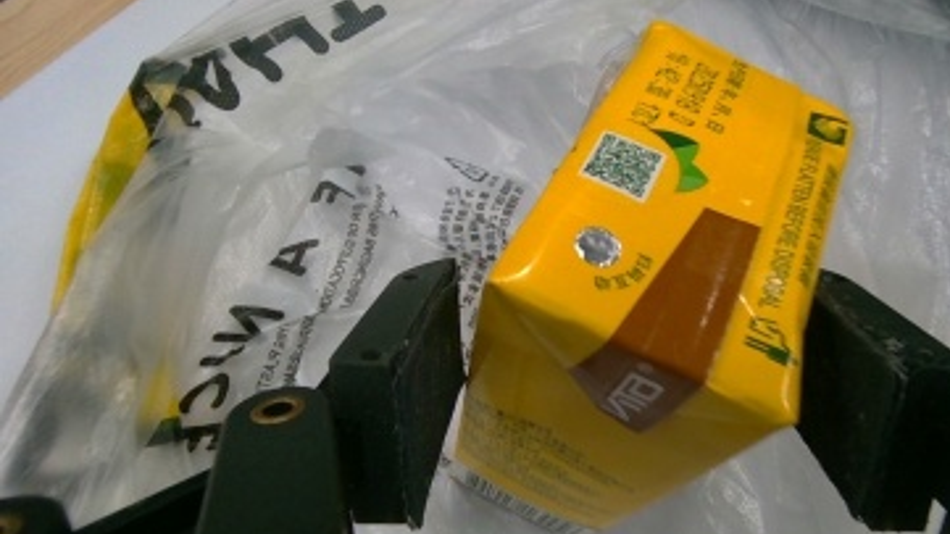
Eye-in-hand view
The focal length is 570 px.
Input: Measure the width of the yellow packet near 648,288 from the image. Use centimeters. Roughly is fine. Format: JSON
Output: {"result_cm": 4}
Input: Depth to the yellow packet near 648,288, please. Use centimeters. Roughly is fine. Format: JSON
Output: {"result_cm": 7}
